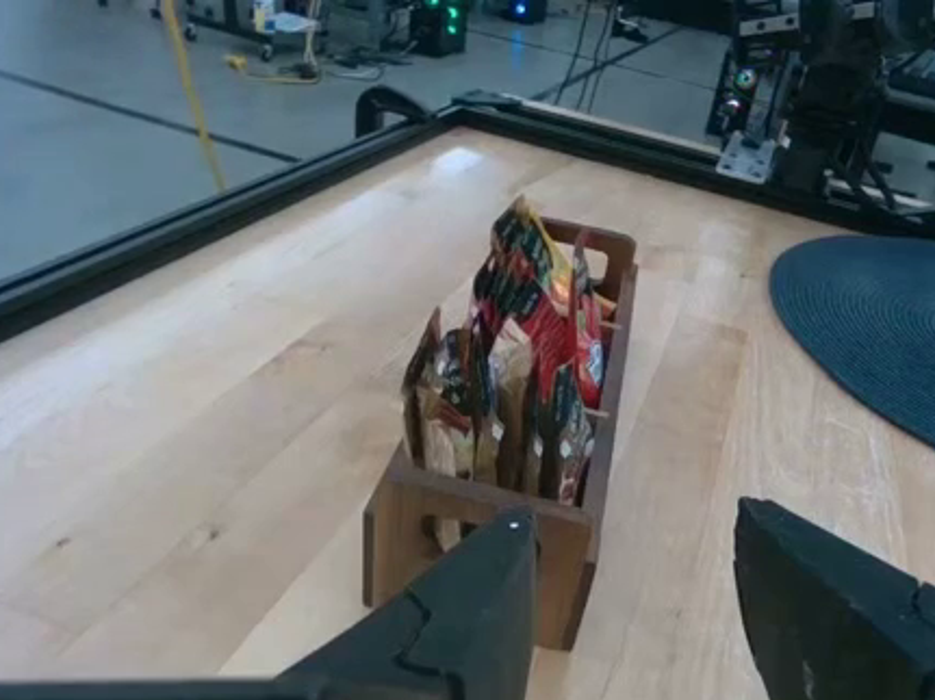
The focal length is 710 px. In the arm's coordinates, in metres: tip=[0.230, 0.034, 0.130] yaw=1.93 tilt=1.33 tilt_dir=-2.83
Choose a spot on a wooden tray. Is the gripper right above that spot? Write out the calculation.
Wooden tray: pixel (417, 495)
Going straight down, the gripper lands: below the image
Gap right in the image ≈ -0.043 m
Gap up in the image ≈ 0.088 m
Image right, in the arm's axes = (cos(yaw), sin(yaw)) = (cos(1.93), sin(1.93)) = (-0.352, 0.936)
Image up, in the arm's axes = (-sin(yaw), cos(yaw)) = (-0.936, -0.352)
Move = gap right × image right + gap up × image up = -0.043 × (-0.352, 0.936) + 0.088 × (-0.936, -0.352) = (-0.067, -0.071) m
Target = tip + move = (0.230, 0.034) + (-0.067, -0.071) = (0.163, -0.037) m
Length of the move = √((-0.067)² + (-0.071)²) = 0.098 m
Lined up (within 0.02 m)? 0.098 ≥ 0.02, so no
